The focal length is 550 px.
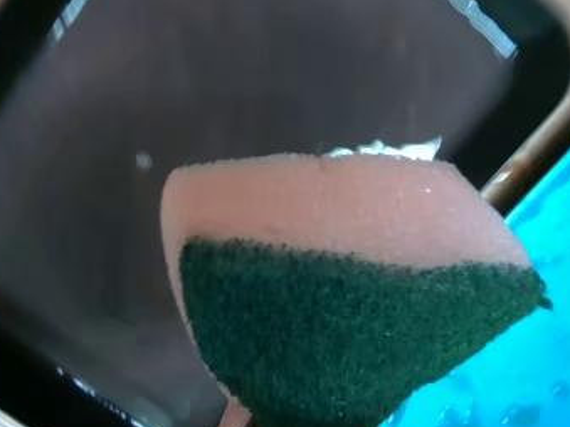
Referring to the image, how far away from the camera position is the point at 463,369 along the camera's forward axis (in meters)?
0.271

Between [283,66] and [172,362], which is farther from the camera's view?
[172,362]

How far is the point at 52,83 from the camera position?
24.4 centimetres

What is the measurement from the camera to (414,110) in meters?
0.250

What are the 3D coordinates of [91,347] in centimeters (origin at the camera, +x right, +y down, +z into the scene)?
(-9.4, 6.5, 26.5)

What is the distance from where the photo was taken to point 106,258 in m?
0.258

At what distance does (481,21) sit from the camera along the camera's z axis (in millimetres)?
243

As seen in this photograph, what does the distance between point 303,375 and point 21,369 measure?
0.772 feet

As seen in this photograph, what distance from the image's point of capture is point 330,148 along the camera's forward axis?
252 millimetres

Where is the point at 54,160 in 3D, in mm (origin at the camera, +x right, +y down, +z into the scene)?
(-103, -24, 249)

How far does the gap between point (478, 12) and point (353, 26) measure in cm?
5.5

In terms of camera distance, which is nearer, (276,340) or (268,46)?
(276,340)

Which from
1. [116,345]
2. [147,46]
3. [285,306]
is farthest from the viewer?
[116,345]

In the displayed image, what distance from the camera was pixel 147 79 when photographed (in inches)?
9.63

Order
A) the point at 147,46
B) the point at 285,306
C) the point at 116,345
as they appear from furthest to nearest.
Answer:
the point at 116,345 → the point at 147,46 → the point at 285,306

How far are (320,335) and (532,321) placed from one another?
237 mm

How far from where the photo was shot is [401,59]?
246 millimetres

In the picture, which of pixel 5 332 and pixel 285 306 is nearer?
pixel 285 306

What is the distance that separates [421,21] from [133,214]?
0.510 feet

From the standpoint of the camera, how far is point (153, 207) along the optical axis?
0.833 feet

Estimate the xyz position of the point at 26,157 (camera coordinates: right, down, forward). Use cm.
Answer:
(-11.6, -2.5, 24.9)

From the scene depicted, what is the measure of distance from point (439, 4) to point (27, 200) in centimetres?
20.4

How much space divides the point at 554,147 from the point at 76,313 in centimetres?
24.1
